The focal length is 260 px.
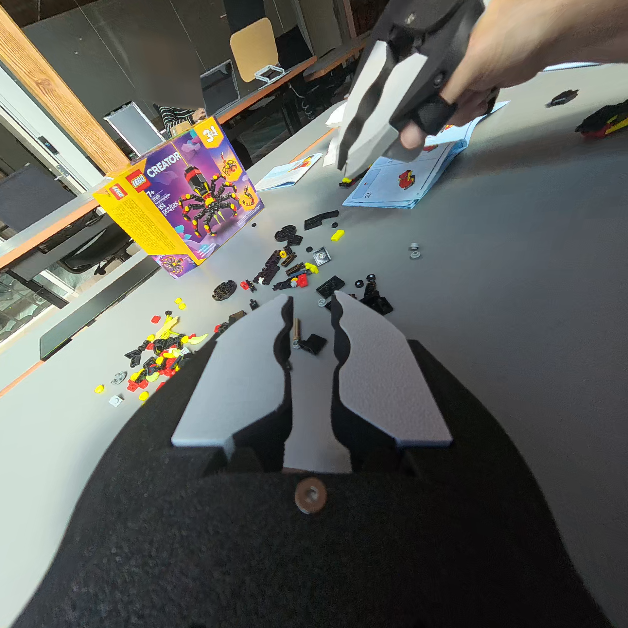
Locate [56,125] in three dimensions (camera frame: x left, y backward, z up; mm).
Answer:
(2574, -2633, 1884)

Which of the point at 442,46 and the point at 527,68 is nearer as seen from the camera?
the point at 442,46

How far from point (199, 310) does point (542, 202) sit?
1.168 ft

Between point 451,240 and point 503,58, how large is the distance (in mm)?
123

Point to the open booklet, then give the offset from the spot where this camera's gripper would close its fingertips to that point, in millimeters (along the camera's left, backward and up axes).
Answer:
[411,183], offset (-113, -162, 141)

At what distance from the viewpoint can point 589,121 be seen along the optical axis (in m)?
0.242

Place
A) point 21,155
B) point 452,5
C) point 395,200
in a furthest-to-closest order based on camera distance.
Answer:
point 21,155 → point 395,200 → point 452,5

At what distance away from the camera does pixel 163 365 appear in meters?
0.262

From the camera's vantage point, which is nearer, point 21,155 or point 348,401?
point 348,401

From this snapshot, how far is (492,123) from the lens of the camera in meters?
0.345

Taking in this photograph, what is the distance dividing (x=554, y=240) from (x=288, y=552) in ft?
0.831

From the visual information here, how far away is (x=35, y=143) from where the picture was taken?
102.18 inches

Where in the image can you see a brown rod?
(295, 331)

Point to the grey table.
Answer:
[509,305]

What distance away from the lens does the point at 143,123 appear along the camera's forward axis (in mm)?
1998

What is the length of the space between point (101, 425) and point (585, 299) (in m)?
0.390

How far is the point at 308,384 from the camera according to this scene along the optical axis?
0.193m

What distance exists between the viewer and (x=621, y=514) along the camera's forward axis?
101mm

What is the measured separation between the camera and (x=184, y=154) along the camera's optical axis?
0.350m

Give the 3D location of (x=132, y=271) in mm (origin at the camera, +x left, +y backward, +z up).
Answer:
(342, -498, 79)
